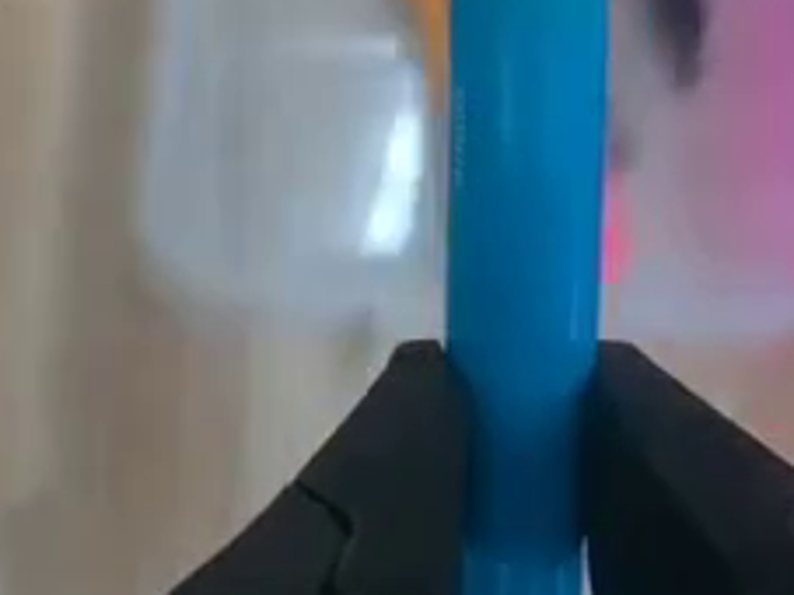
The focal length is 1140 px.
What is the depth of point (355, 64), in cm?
22.8
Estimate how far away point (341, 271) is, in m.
0.223
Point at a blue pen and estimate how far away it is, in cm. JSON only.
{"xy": [529, 512], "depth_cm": 9.2}
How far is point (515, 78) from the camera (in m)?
0.090
